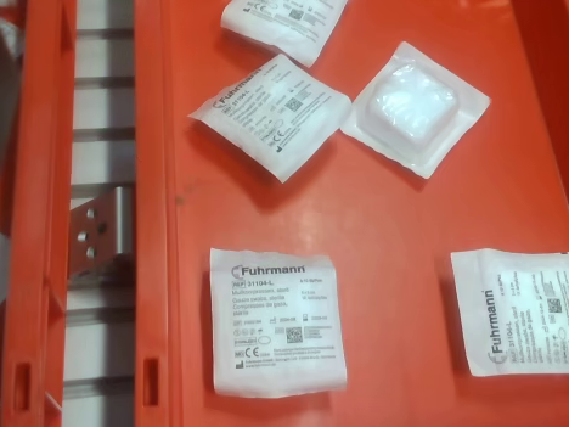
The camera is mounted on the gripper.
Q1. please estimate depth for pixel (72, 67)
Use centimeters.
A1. 48.0 centimeters

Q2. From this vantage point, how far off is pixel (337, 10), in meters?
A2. 0.502 meters

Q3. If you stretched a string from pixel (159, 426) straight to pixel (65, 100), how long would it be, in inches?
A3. 8.7 inches

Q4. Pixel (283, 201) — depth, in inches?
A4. 18.3 inches

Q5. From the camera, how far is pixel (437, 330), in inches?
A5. 17.5 inches

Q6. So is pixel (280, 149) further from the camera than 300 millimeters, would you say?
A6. yes

